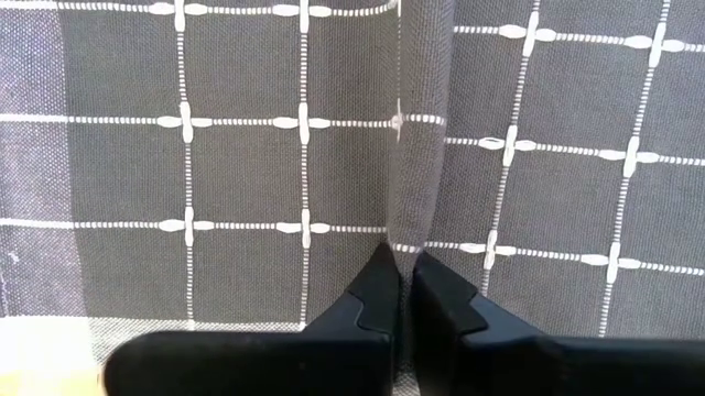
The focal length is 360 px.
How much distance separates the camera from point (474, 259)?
0.361 ft

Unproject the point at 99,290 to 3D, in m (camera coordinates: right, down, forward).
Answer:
(-0.083, 0.029, 0.115)

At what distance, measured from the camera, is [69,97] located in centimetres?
10.5

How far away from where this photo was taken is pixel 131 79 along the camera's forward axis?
105 millimetres

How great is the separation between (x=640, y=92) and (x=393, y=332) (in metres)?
0.102

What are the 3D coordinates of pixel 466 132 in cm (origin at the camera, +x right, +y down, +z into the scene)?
(3.3, -2.0, 10.5)

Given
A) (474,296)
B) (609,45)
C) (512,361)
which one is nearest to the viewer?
(512,361)

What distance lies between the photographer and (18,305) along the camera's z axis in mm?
114

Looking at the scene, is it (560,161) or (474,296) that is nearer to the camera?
(474,296)

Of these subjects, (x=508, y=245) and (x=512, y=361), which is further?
(x=508, y=245)

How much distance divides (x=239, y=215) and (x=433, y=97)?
0.067 metres

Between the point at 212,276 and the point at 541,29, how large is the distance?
124 millimetres

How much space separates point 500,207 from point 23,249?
150mm

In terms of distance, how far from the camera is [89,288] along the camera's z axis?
0.114 meters

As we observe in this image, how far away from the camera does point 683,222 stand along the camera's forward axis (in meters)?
0.109

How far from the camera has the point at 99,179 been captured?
0.109 m

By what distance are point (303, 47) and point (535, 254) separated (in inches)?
3.69

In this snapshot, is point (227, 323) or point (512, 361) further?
point (227, 323)

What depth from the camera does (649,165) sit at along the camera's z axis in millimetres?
106

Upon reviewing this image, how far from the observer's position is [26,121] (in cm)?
10.6

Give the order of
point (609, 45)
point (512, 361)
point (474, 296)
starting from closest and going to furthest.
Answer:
point (512, 361)
point (474, 296)
point (609, 45)

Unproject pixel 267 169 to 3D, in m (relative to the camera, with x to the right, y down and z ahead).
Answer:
(-0.027, -0.010, 0.109)

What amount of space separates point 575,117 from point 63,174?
0.156 metres
